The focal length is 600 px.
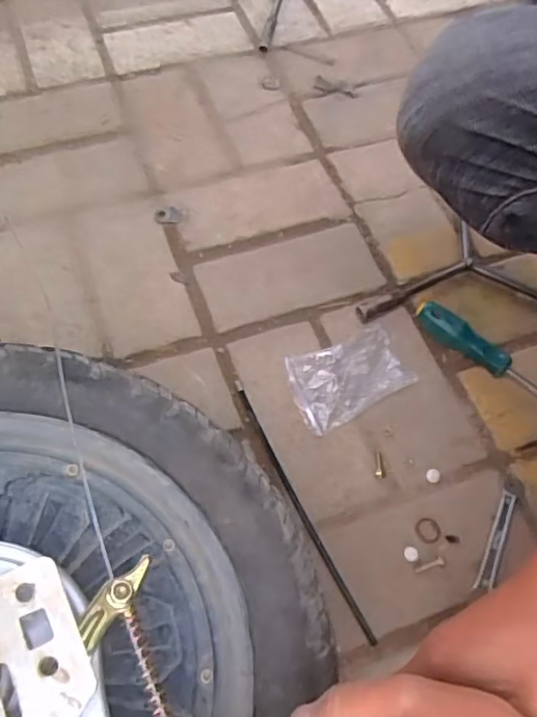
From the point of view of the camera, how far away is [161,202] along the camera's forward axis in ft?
2.161

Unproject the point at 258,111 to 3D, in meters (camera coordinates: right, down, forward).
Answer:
(-0.013, -0.300, 0.737)

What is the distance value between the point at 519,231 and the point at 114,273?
382 millimetres

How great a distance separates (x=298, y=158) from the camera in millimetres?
705

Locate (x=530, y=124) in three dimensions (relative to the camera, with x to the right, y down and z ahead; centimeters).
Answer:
(16.3, -14.6, 38.0)

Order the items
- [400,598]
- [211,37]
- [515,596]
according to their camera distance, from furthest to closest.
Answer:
1. [211,37]
2. [400,598]
3. [515,596]

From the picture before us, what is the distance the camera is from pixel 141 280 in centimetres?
61.4

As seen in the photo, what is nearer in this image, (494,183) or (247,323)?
(494,183)

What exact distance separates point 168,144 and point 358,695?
0.606 m

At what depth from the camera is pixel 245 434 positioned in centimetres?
54.0

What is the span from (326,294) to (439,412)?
16.2cm

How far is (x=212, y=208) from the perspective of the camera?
657 mm

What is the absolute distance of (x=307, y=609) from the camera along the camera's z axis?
1.072 ft

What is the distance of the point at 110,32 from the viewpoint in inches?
30.92

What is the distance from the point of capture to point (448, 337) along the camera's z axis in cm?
57.2

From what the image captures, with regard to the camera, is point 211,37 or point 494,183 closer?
point 494,183

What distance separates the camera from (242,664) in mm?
313

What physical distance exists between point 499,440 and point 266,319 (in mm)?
245

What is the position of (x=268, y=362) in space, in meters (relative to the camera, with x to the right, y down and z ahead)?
(0.000, 0.004, 0.575)

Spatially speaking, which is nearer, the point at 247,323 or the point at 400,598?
the point at 400,598

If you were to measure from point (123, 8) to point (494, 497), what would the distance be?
2.478 feet

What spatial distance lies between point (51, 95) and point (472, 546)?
0.677 meters

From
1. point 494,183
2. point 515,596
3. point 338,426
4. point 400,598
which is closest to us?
point 515,596
